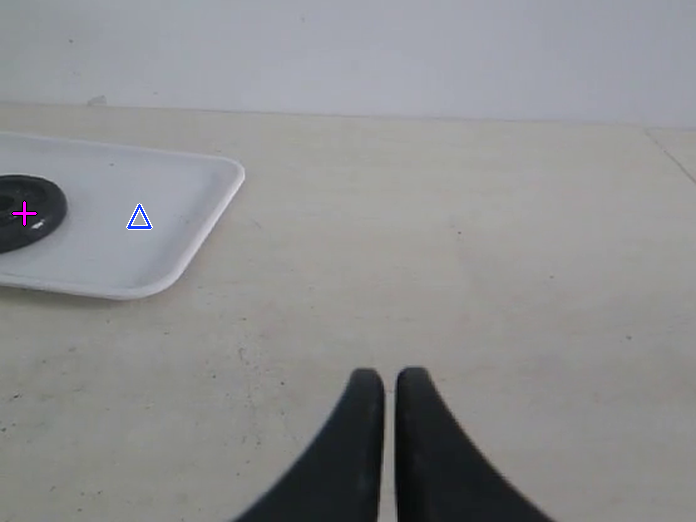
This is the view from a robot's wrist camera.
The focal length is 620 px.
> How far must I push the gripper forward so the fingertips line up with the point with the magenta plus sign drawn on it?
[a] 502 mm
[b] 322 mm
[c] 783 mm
b
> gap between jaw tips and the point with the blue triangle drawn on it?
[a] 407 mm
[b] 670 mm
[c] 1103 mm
a
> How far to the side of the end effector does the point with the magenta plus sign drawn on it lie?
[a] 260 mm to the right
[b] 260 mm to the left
b
